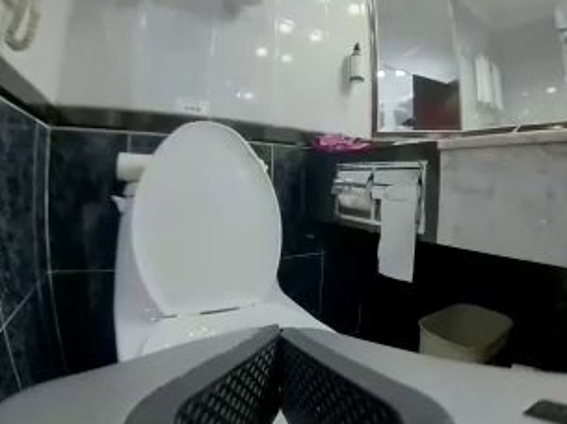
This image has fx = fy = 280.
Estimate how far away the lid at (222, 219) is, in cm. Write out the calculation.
Physical size: about 35.1 cm
Opposite edges: (132, 219), (279, 219)
Size in pixels = 279 - 132 = 147 px
Depth = focal length * physical size / size in pixels = 280 * 35.1 / 147 = 66.9 cm
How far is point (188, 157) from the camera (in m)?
0.645
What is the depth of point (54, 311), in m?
0.651
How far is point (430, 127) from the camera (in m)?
1.152
